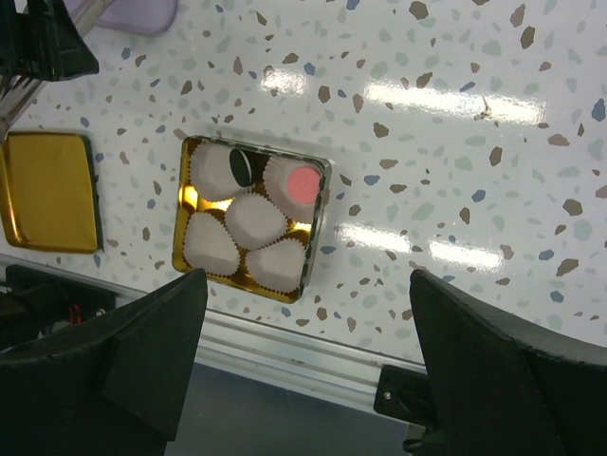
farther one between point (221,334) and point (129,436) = point (221,334)
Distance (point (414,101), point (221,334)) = 401 mm
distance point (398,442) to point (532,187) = 371 mm
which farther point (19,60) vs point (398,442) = point (398,442)
